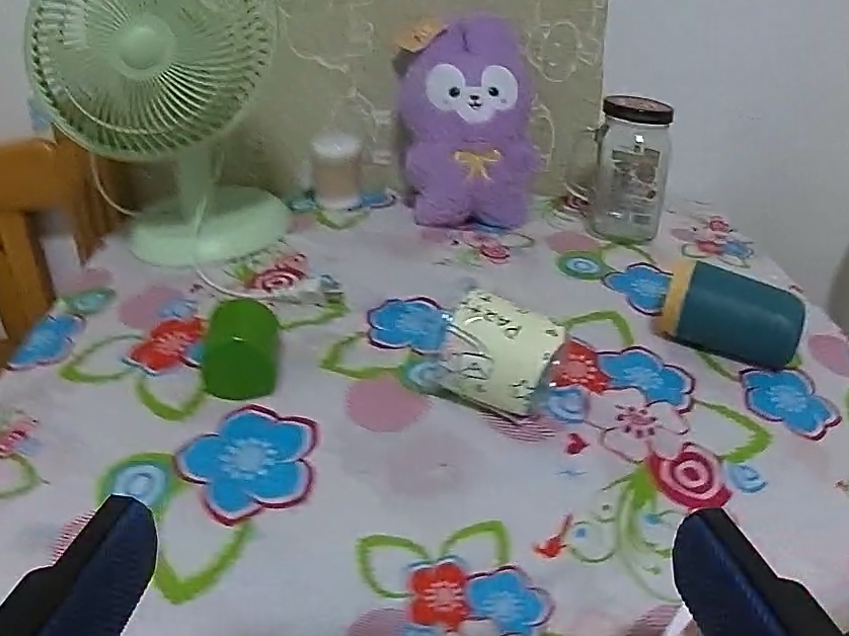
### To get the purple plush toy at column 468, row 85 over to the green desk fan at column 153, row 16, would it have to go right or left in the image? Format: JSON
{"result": "left"}

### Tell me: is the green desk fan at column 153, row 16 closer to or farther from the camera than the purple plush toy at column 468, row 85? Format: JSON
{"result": "closer"}

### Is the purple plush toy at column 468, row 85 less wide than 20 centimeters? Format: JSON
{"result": true}

